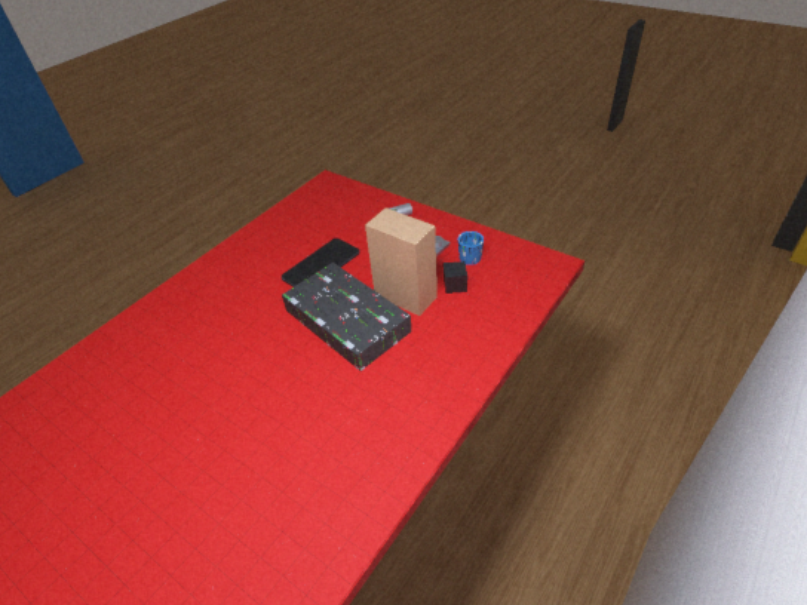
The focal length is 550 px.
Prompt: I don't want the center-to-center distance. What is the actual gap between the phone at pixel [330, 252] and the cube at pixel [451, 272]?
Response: 0.188 m

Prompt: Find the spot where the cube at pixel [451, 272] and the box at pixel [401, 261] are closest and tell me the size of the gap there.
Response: 0.018 m

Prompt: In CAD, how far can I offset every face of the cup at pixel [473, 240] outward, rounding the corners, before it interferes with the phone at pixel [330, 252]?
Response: 0.202 m

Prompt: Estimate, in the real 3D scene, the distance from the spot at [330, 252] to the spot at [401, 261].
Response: 0.249 m

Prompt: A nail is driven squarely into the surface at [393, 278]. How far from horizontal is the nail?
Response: 0°

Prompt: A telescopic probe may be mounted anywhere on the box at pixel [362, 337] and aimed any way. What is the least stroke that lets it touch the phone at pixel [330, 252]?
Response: 0.010 m

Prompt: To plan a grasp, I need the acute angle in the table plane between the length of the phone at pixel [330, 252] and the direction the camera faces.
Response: 45°

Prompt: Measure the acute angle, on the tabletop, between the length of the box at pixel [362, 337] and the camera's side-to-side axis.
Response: 46°

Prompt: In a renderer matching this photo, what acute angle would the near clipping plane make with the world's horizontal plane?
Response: 46°

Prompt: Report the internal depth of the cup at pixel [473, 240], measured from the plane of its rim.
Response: 0.043 m

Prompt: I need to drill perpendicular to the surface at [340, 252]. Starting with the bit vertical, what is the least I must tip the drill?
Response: 1°

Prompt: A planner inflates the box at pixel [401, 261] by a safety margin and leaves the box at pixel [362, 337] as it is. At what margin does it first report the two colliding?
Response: 0.018 m

